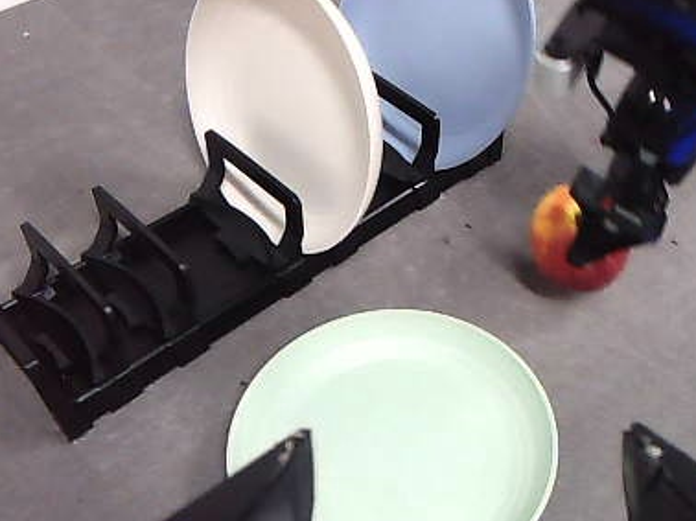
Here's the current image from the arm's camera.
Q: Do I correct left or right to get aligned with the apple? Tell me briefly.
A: Right.
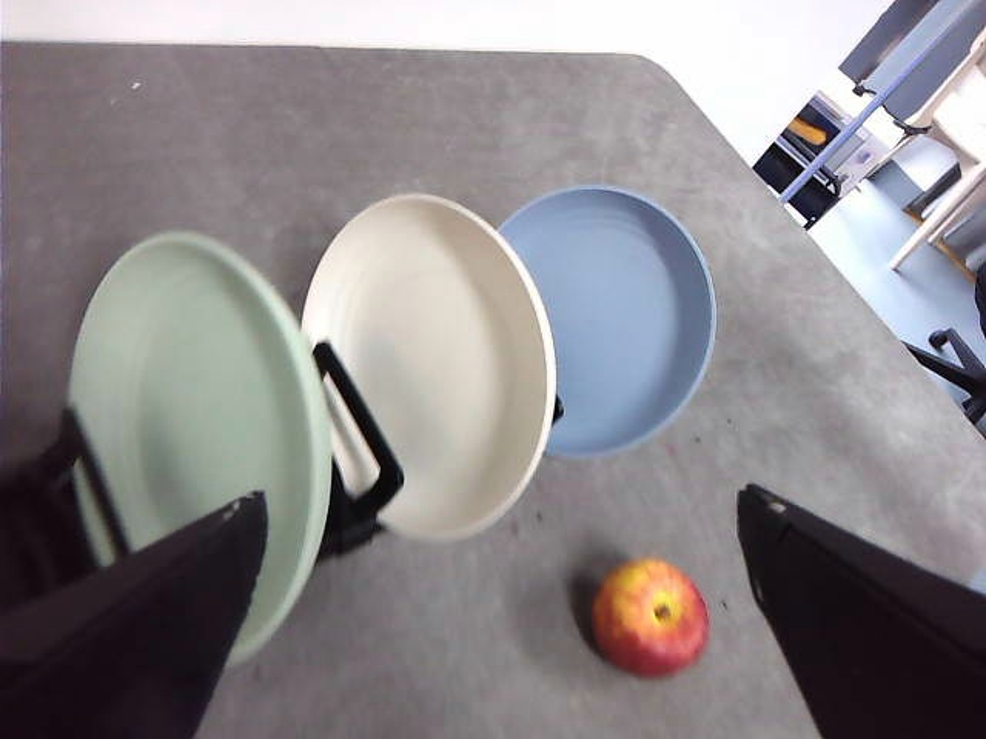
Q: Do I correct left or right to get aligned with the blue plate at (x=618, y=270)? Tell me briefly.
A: Right.
